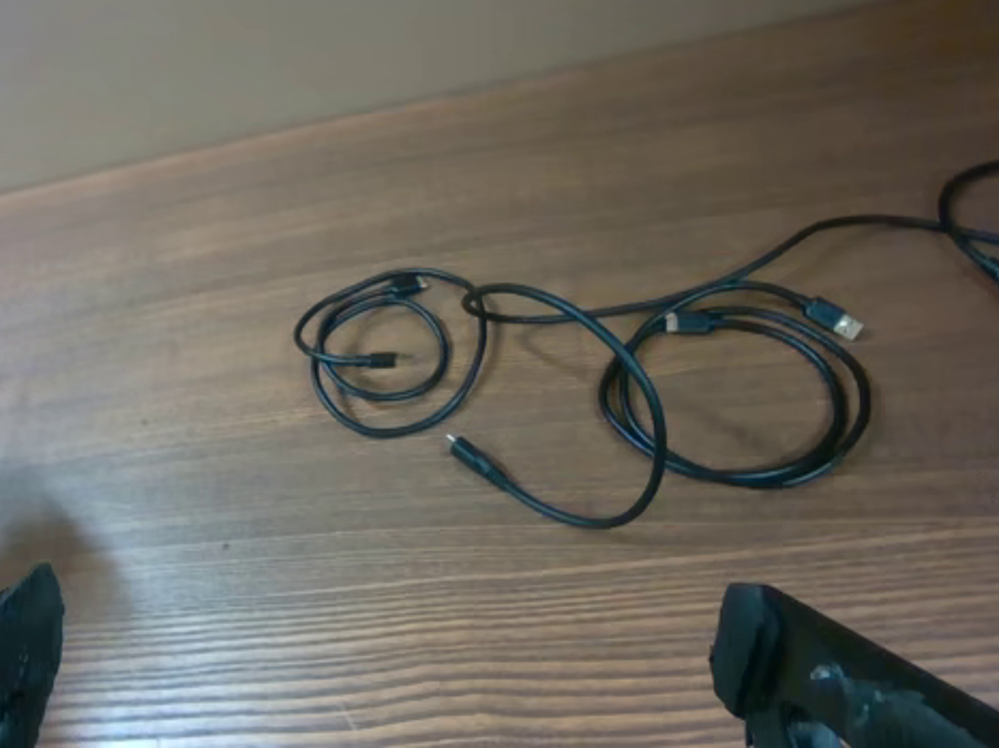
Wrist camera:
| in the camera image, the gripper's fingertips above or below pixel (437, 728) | above |
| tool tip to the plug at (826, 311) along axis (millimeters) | 337 |
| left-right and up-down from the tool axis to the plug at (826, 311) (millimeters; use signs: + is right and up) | 266, -81 |
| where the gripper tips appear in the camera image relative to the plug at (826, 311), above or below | below |
